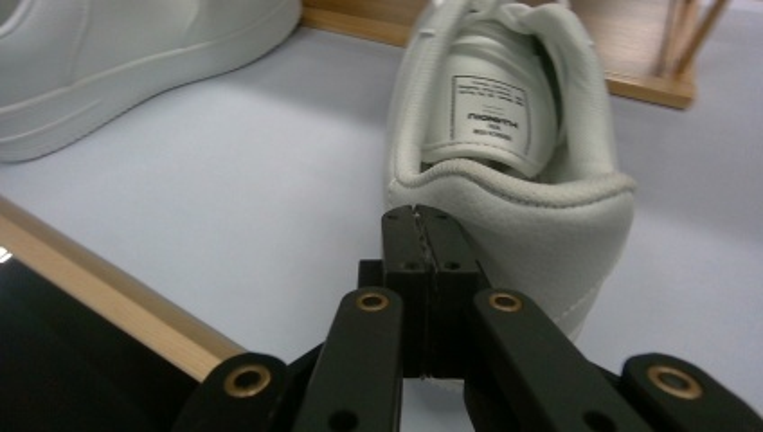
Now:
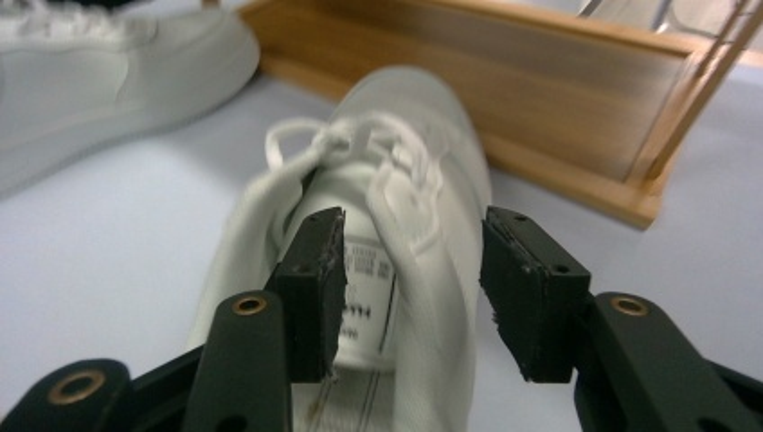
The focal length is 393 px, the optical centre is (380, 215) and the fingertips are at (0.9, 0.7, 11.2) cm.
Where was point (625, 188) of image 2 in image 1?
[660, 79]
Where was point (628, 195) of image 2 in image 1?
[666, 84]
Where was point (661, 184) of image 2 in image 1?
[691, 77]
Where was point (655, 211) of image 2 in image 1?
[692, 95]
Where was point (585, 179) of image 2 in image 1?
[623, 75]
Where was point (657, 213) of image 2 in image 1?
[696, 94]
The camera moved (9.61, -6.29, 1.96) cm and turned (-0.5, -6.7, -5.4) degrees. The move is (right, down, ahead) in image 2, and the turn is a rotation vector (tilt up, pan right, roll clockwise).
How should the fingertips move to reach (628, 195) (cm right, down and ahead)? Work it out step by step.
Match in image 1: (666, 84)
Lens distortion: small
Without the rotation = (666, 84) rotated by (0.5, 6.7, 5.4) degrees = (757, 99)
Shift in x = 757 − 628 = 129 px
Pixels from centre = 757 − 380 = 377 px
Depth = (focal length × move right − pixels from centre × move ahead) / shift = (393 × 9.61 − 377 × 1.96) / 129 = (3776.73 − 738.92) / 129 = 3037.81 / 129 = 23.5 cm
Right of the camera ≈ 15.0 cm
Down from the camera ≈ -1.2 cm
From the fingertips = (right, down, depth) − fingertips = (15.0, -1.2, 23.5) − (0.9, 0.7, 11.2) = (14.1, -1.9, 12.3) cm
Would the fingertips close on that exact spot? no
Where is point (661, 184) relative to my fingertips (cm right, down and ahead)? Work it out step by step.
Match in image 1: (691, 77)
Lens distortion: small
Without the rotation = (691, 77) rotated by (0.5, 6.7, 5.4) degrees = (789, 93)
Shift in x = 789 − 661 = 128 px
Pixels from centre = 789 − 380 = 409 px
Depth = (focal length × move right − pixels from centre × move ahead) / shift = (393 × 9.61 − 409 × 1.96) / 128 = (3776.73 − 801.64) / 128 = 2975.09 / 128 = 23.2 cm
Right of the camera ≈ 16.7 cm
Down from the camera ≈ -1.9 cm
From the fingertips = (right, down, depth) − fingertips = (16.7, -1.9, 23.2) − (0.9, 0.7, 11.2) = (15.8, -2.6, 12.0) cm
Would the fingertips close on that exact spot? no
